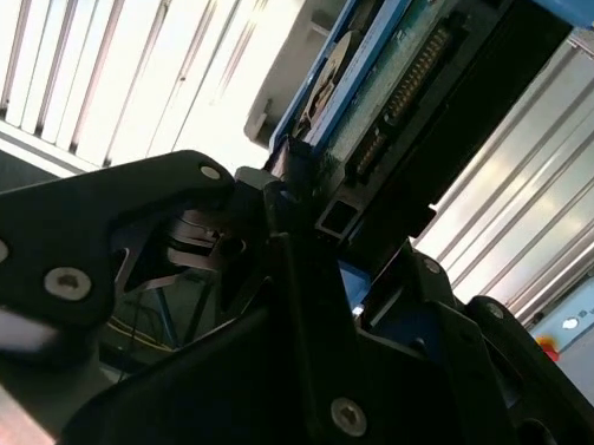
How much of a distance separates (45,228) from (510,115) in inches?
19.02

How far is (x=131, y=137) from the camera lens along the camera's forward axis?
515mm

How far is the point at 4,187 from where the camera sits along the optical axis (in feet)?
5.090

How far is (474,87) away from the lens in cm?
10.0

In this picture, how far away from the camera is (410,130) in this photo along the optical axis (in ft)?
0.351

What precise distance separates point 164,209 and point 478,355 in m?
0.071

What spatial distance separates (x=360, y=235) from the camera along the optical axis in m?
0.121

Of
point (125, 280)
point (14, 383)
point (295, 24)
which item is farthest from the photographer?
point (295, 24)

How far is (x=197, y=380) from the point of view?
70 millimetres

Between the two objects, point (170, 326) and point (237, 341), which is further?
point (170, 326)

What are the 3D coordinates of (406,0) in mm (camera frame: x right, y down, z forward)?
(30, -60, 124)

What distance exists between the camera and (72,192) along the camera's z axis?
88mm

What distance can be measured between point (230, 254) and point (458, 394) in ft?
0.203

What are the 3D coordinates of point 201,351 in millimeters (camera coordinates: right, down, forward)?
(-15, 21, 75)

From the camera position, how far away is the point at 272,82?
465 mm

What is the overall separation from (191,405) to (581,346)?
64.2cm

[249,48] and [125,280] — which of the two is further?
[249,48]

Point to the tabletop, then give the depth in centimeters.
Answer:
(72, 31), 45.8 centimeters
